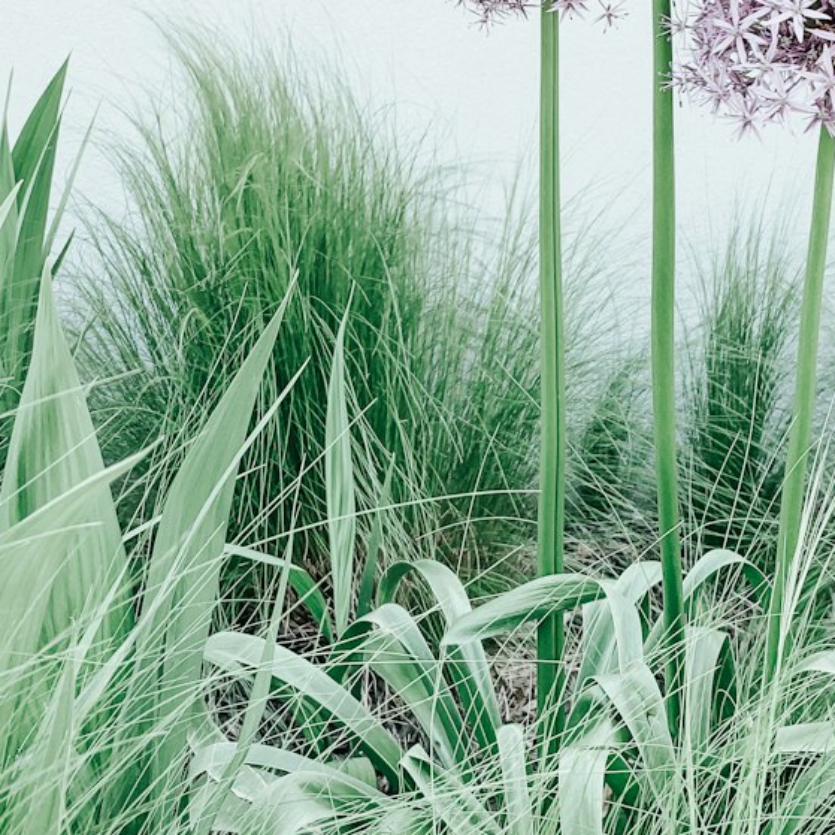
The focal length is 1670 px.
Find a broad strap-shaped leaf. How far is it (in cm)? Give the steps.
Pixel: (191, 565)
Edge pixels: (150, 780), (284, 303)
Size in pixels = sqrt((284 - 150)**2 + (780 - 303)**2) = 495 px
Actual size ~ 31.2 cm
Depth = focal length * actual size / size in pixels = 1670 * 31.2 / 495 = 105.3 cm
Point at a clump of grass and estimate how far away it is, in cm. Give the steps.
Pixel: (347, 259)
Edge pixels: (135, 121), (528, 514)
Size in pixels = sqrt((528 - 135)**2 + (514 - 121)**2) = 556 px
Actual size ~ 53.0 cm
Depth = focal length * actual size / size in pixels = 1670 * 53.0 / 556 = 159.2 cm
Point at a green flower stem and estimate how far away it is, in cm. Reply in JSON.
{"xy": [665, 306], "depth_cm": 104.4}
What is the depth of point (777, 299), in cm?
177.5
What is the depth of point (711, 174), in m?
1.946
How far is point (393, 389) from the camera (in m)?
1.532
